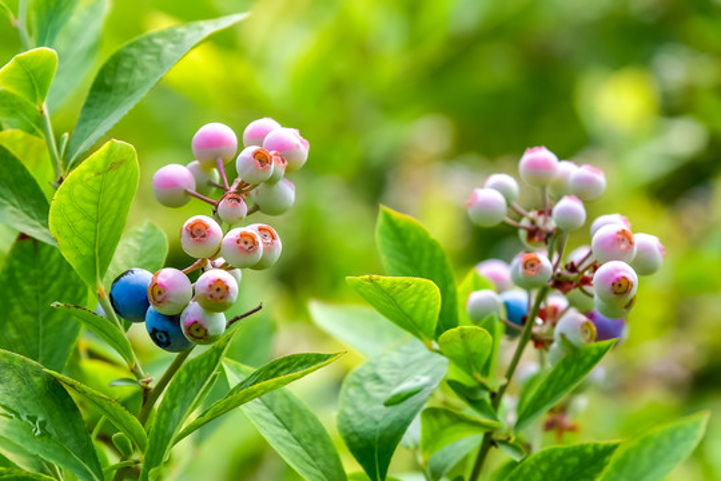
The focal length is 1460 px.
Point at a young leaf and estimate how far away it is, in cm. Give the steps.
Location: (135, 76)
Edges: (68, 147), (245, 14)
Apparent size = √((245 - 68)² + (147 - 14)²) = 221 px
Real size ≈ 6.8 cm
Distance = focal length × real size / apparent size = 1460 × 6.8 / 221 = 44.9 cm
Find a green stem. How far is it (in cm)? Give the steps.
Location: (162, 386)
Edges: (138, 420), (191, 348)
Apparent size = √((191 - 138)² + (420 - 348)²) = 89 px
Real size ≈ 2.5 cm
Distance = focal length × real size / apparent size = 1460 × 2.5 / 89 = 41.0 cm
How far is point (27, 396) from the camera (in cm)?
39.5
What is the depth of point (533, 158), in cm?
47.7
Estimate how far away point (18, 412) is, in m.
0.389
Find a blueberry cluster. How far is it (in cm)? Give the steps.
Location: (206, 233)
Edges: (155, 342), (273, 120)
Apparent size = √((273 - 155)² + (342 - 120)²) = 251 px
Real size ≈ 6.9 cm
Distance = focal length × real size / apparent size = 1460 × 6.9 / 251 = 40.1 cm
